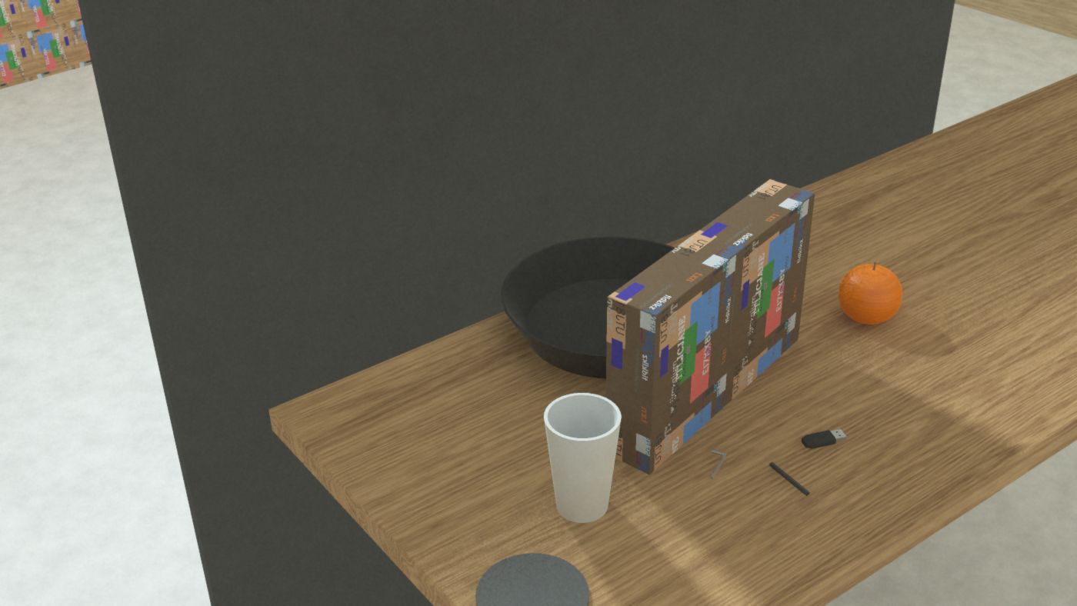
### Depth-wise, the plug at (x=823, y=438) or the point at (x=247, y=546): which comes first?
The plug at (x=823, y=438).

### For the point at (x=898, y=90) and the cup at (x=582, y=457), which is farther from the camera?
The point at (x=898, y=90).

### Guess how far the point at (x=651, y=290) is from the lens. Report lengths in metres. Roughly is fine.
1.11 metres.

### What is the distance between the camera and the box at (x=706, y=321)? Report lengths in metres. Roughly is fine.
1.16 metres.

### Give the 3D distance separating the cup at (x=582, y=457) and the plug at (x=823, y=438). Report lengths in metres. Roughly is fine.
0.27 metres.

